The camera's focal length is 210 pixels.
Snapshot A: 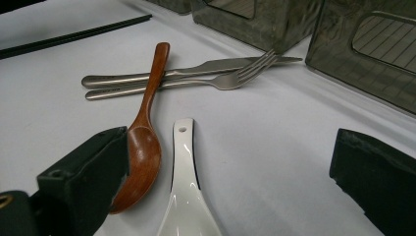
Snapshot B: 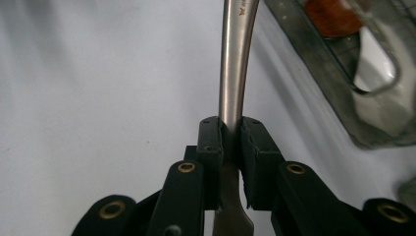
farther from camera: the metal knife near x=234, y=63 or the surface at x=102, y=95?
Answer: The surface at x=102, y=95, I'd say.
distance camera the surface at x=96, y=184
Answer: Estimated at 5.8 inches.
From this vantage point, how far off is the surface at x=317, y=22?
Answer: About 5.9 inches from the camera.
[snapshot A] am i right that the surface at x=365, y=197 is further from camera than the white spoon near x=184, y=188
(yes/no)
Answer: No
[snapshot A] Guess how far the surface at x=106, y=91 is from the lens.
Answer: The surface at x=106, y=91 sits about 8.5 inches away.
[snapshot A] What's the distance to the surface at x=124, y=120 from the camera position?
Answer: 7.5 inches, roughly.
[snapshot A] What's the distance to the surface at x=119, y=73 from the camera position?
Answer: About 9.5 inches from the camera.
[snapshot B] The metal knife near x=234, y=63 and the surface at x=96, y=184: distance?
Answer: That's roughly 5.1 inches.
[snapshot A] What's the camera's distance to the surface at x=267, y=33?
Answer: About 8.5 inches.
